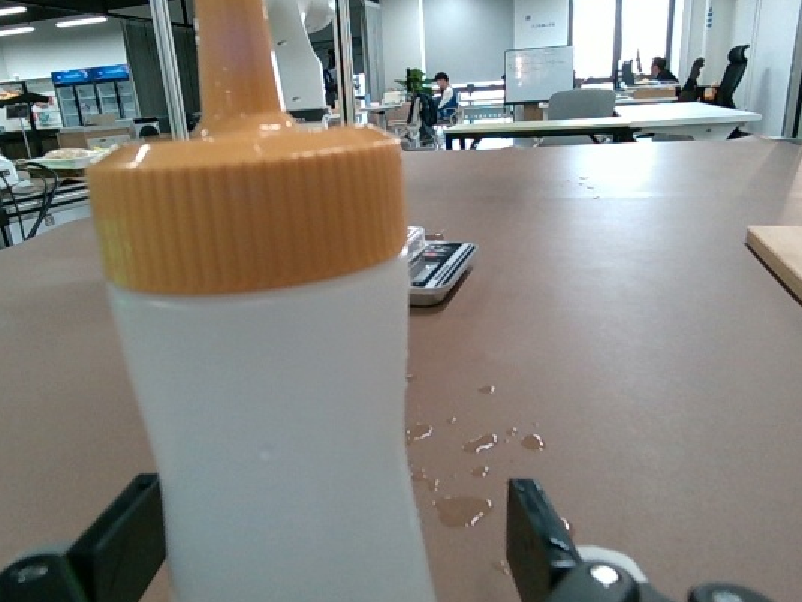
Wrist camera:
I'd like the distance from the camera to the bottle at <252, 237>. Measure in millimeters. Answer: 77
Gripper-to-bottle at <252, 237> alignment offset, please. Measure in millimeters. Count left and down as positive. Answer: 7, -75
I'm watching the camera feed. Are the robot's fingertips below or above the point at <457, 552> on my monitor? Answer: above
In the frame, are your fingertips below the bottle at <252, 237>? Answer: yes
